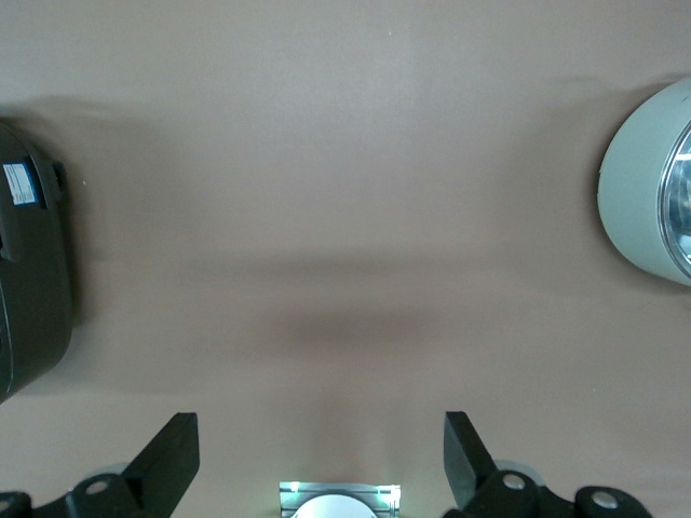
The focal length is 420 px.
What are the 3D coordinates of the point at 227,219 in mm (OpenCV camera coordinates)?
(-164, -60, 566)

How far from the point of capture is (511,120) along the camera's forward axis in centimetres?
52.4

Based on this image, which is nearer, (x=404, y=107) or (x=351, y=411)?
(x=404, y=107)

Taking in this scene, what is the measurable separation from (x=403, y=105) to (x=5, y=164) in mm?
451

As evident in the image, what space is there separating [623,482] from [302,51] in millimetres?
792

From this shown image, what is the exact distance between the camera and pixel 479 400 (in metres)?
0.624

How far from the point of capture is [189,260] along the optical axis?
58.2 centimetres

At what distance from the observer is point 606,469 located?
64.9cm

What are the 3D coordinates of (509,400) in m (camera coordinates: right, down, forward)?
(0.240, 0.205, 0.623)

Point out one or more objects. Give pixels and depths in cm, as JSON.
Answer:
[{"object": "large black cooker", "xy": [34, 292], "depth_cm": 48.9}]

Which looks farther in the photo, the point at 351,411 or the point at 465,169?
the point at 351,411

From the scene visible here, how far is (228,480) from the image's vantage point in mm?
674

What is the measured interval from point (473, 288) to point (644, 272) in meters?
0.233

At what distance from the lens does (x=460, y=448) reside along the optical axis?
12.5 centimetres

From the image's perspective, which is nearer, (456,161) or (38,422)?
(456,161)

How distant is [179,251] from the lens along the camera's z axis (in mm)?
579

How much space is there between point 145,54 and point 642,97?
620 millimetres

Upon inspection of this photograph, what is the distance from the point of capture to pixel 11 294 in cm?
45.6
